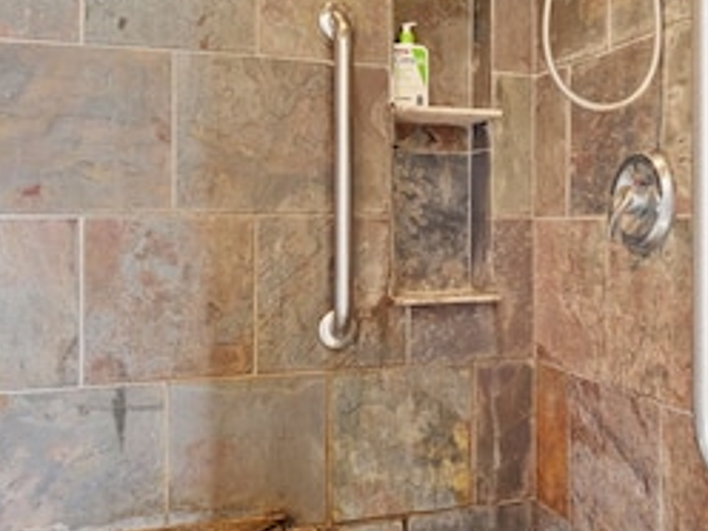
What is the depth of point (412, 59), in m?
1.52
